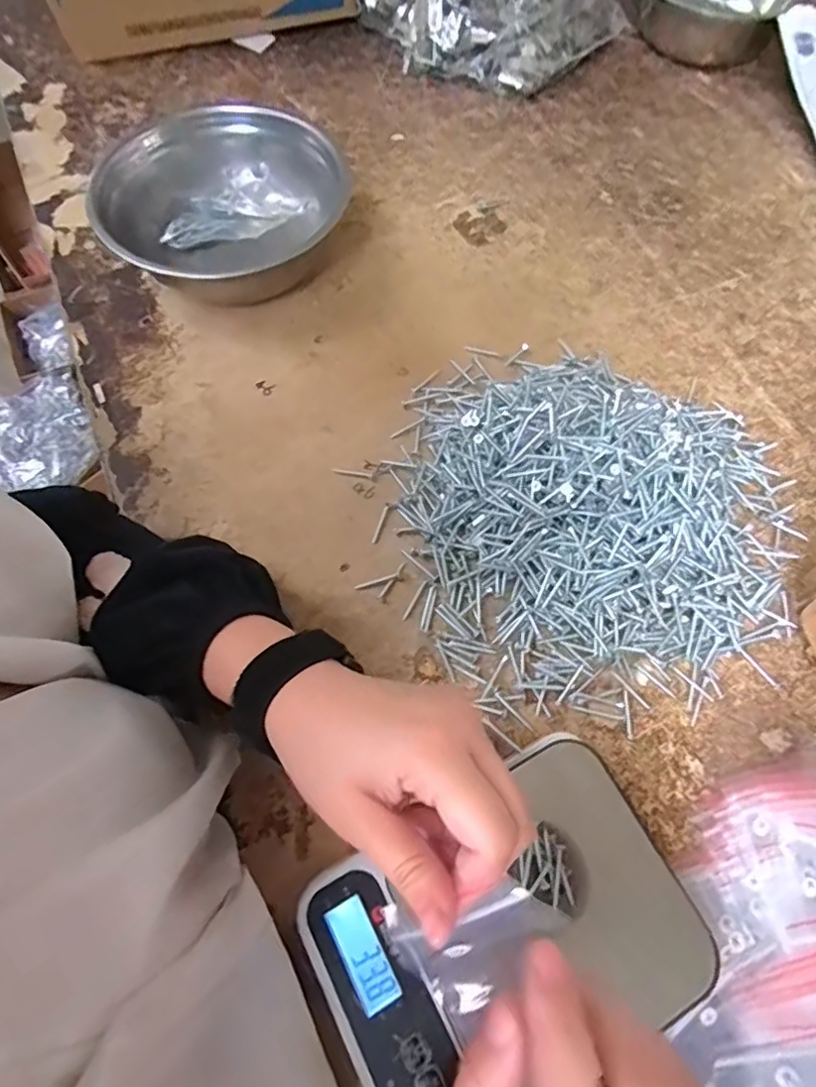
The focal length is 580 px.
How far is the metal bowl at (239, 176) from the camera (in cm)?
50.3
